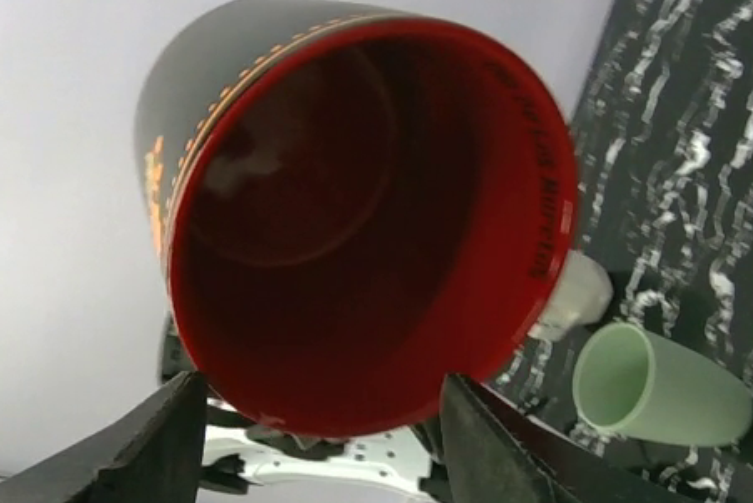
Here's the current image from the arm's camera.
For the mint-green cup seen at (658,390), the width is 7 cm.
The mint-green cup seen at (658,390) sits 42 cm from the camera.
